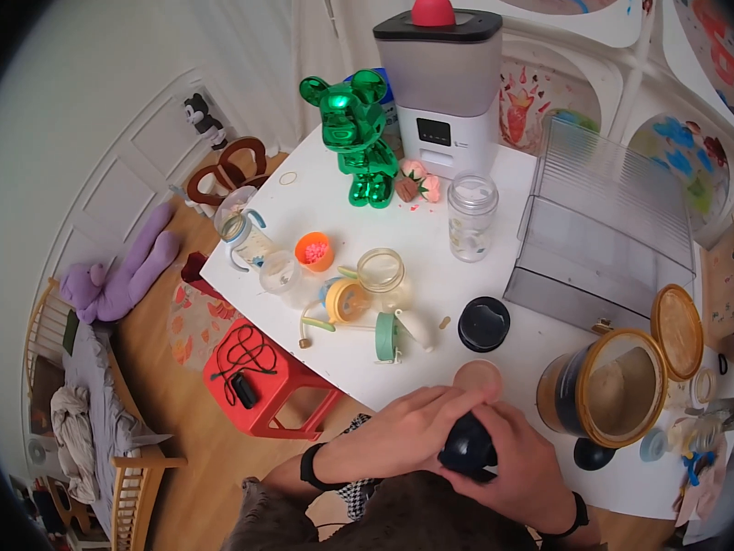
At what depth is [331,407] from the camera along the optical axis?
963 millimetres

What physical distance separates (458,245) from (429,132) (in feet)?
0.66

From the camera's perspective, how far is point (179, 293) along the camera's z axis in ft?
5.28

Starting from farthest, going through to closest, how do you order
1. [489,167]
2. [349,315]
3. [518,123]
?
[518,123] → [489,167] → [349,315]

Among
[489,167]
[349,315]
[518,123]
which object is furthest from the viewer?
[518,123]

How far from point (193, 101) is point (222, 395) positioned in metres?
2.38

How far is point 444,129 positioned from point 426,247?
0.21 metres

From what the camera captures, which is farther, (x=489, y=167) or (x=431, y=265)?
(x=489, y=167)

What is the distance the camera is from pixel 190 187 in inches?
41.13

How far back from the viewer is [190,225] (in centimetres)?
186.0

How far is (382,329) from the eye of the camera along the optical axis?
1.211 ft

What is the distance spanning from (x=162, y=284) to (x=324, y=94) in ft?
6.91

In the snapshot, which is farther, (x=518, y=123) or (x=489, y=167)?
(x=518, y=123)

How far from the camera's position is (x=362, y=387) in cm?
40.9

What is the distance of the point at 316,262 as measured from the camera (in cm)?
49.3

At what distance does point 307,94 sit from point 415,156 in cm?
23.4

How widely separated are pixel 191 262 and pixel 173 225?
104.8 cm

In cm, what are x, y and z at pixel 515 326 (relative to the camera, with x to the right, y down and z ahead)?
(22.6, 7.9, 38.3)

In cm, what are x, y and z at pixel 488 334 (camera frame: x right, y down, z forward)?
(17.5, 8.5, 37.2)

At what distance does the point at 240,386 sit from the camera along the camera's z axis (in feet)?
2.37

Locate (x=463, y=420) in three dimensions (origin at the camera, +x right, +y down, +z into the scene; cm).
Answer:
(9.1, 13.9, 23.0)

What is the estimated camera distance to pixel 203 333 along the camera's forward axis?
1426mm
